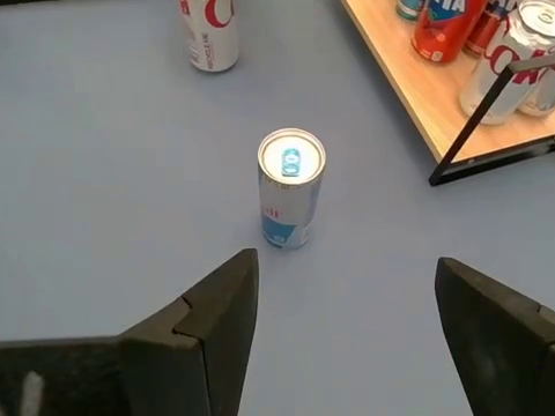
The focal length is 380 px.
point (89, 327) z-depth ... 354 mm.
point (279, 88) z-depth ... 500 mm.
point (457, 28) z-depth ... 415 mm.
